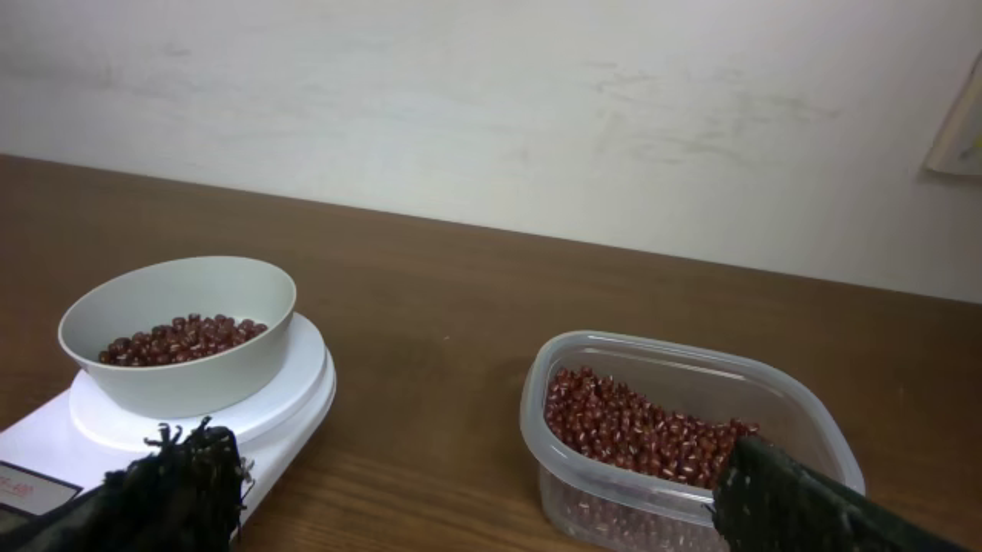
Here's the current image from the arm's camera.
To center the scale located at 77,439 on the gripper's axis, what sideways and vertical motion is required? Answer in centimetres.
22.8 cm left, then 12.5 cm down
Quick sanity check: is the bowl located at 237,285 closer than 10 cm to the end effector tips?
No
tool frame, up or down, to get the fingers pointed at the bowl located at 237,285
Down
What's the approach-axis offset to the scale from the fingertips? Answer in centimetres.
~13.7 cm
